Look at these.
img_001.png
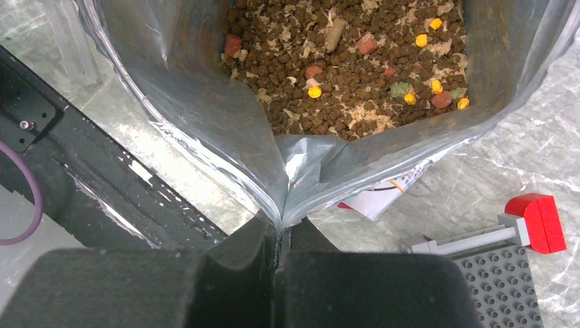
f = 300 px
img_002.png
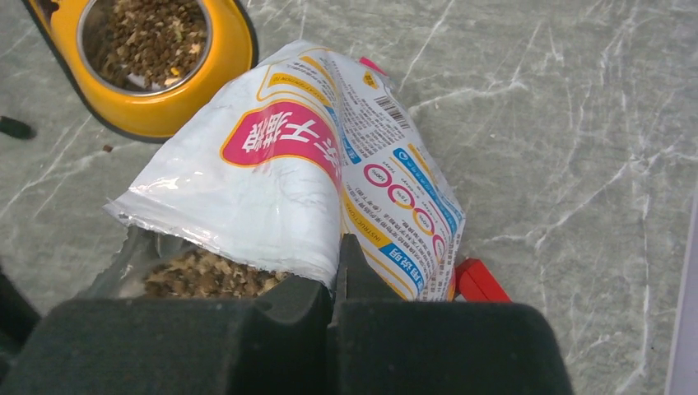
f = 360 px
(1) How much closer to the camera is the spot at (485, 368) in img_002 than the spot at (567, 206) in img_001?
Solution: 33.9 cm.
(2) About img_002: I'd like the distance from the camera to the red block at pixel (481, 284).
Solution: Approx. 37.8 cm.
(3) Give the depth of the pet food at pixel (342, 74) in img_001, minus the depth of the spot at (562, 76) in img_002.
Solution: -14.2 cm.
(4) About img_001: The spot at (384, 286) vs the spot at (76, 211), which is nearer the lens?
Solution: The spot at (384, 286).
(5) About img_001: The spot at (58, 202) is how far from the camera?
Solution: Approx. 35.7 cm.
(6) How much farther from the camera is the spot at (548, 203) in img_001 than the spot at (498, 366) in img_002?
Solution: 30.6 cm.
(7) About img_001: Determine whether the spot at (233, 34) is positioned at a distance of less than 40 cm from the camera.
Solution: Yes.
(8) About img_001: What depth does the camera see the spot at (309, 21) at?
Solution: Approx. 30.4 cm.
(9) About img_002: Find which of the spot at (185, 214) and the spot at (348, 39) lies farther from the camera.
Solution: The spot at (348, 39).
